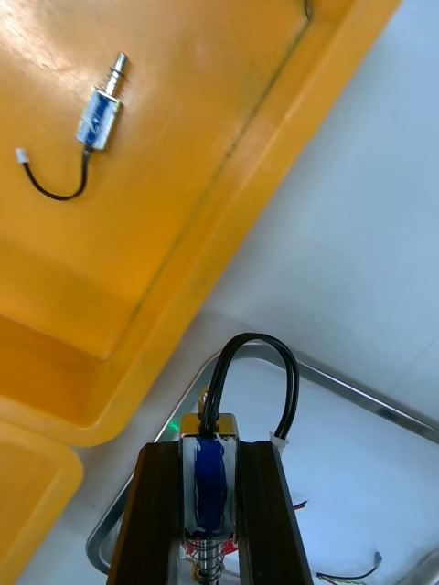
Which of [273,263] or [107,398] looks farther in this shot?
[273,263]

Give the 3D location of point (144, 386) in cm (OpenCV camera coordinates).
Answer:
(-3.7, 5.8, 20.4)

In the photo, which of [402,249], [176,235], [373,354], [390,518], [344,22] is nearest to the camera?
[344,22]

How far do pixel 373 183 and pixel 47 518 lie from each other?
313 millimetres

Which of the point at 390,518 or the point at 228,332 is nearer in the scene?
the point at 228,332

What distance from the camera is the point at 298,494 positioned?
1.087 ft

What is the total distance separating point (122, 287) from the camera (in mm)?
252

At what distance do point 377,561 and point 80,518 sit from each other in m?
0.305

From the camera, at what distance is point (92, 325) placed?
0.851 feet

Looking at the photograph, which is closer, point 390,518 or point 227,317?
point 227,317

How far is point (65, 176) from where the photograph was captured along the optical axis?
224 millimetres

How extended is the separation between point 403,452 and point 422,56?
0.315 m

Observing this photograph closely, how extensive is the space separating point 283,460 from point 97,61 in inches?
13.00

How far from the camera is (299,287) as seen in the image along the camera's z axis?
0.873ft

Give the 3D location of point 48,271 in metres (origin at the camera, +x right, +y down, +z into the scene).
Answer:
(-0.111, -0.008, 0.243)

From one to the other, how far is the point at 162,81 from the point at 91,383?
19.7 centimetres

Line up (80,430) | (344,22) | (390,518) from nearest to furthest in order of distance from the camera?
1. (344,22)
2. (80,430)
3. (390,518)

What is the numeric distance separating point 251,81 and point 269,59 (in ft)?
0.051

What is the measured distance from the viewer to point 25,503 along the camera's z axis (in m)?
0.231

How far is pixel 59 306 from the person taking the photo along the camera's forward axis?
253mm

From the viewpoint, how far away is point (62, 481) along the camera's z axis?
0.731ft

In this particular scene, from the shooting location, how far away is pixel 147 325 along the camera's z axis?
20.7cm

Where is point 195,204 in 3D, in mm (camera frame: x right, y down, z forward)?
(-10, -52, 237)
